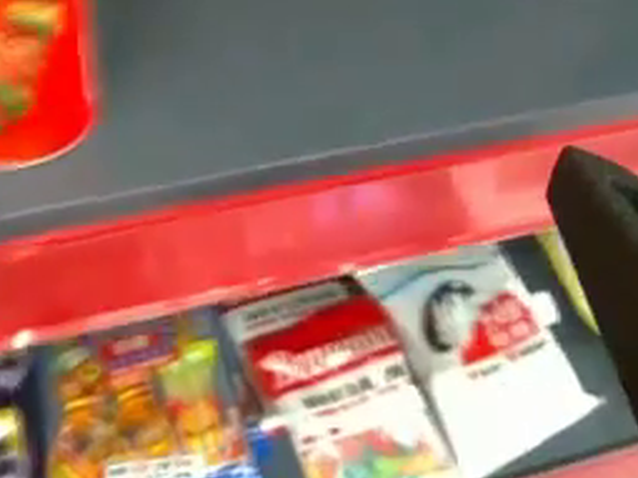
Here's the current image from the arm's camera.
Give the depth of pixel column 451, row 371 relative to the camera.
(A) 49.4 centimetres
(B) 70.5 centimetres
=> B
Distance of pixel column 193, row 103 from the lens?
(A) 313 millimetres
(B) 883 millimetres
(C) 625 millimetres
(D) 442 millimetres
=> A
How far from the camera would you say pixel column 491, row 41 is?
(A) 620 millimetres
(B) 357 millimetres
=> B
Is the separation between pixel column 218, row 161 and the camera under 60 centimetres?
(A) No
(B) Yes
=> B
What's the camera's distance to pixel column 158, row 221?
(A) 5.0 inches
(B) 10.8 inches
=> B
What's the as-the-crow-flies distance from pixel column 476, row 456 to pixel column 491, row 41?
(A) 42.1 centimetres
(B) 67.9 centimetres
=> A
